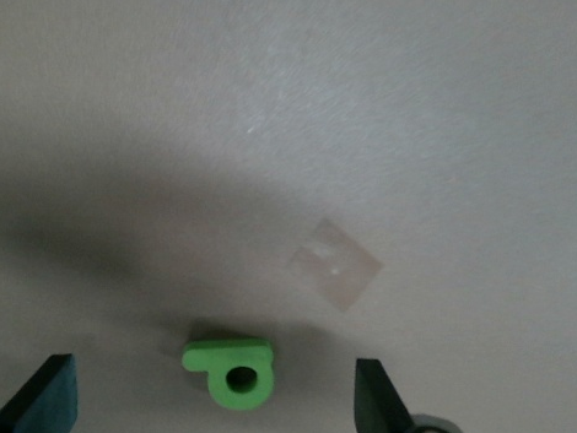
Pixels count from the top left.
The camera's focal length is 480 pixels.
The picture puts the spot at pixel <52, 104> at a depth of 15.9 cm.
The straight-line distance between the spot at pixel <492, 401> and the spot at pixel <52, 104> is 20.5 cm.
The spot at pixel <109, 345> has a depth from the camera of 17.3 cm.
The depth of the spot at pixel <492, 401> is 20.1 cm.
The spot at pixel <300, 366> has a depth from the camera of 18.6 cm.
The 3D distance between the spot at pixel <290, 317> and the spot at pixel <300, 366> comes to 2.0 cm.
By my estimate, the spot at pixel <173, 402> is 18.1 cm from the camera.
